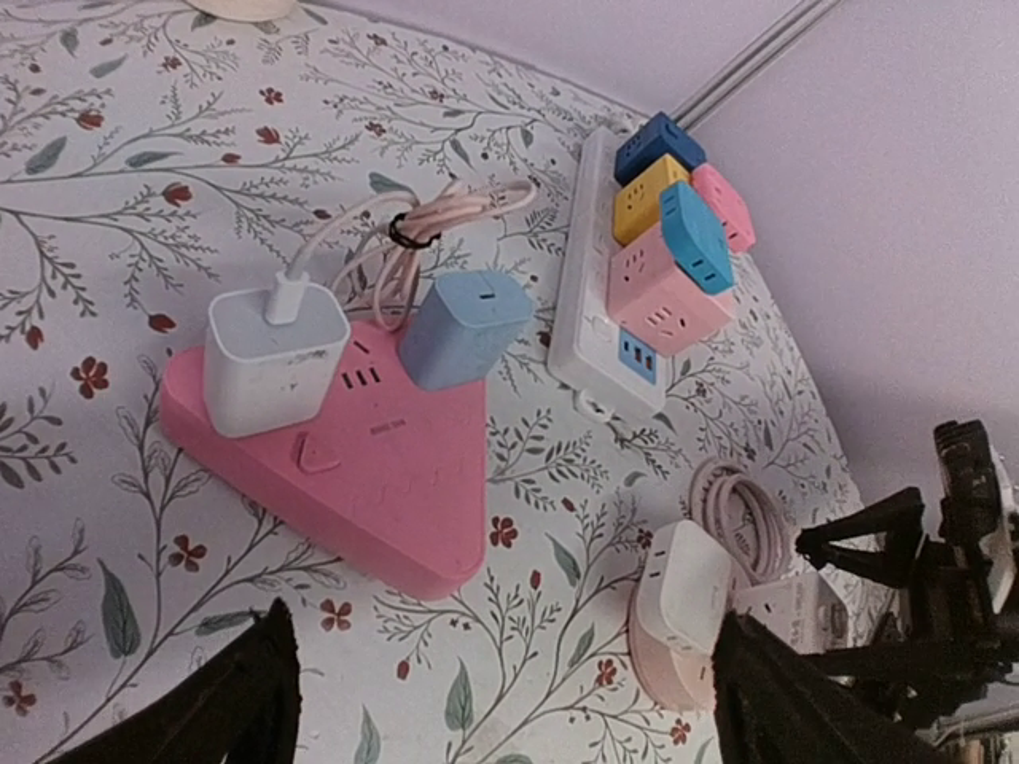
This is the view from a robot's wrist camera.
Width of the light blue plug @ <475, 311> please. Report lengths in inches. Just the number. 2.2
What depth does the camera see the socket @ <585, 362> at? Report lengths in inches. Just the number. 12.0
